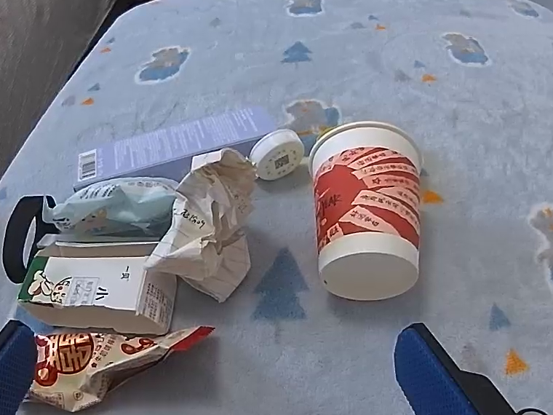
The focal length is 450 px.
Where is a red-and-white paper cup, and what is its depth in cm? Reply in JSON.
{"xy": [367, 208], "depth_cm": 21.5}
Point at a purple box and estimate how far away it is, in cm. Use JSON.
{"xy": [173, 146], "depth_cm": 31.6}
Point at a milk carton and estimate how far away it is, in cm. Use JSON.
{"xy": [100, 289], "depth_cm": 24.2}
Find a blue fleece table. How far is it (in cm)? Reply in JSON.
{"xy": [471, 121], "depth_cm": 34.3}
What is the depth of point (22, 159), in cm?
39.5
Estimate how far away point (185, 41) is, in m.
0.527
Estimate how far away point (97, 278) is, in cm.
24.8
